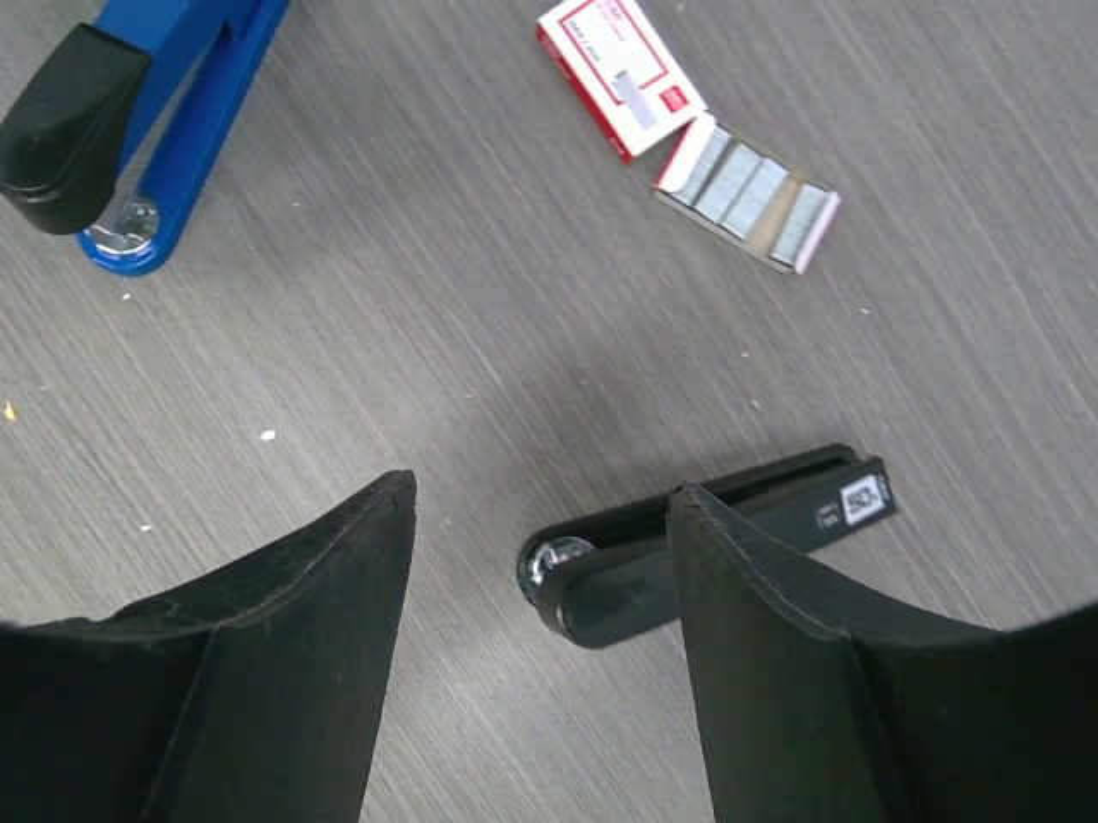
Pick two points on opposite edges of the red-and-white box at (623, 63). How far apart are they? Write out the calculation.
True size: about 4.1 cm
Edge pixels: (578, 95), (660, 38)
Apparent size = sqrt((660 - 578)^2 + (95 - 38)^2) = 100 px
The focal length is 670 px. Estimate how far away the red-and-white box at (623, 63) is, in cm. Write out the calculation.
Depth = focal length * true size / apparent size = 670 * 4.1 / 100 = 27.5 cm
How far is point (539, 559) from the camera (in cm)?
27.4
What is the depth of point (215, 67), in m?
0.264
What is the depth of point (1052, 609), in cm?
30.0
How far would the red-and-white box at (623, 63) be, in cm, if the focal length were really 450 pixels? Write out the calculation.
Depth = focal length * true size / apparent size = 450 * 4.1 / 100 = 18.4 cm
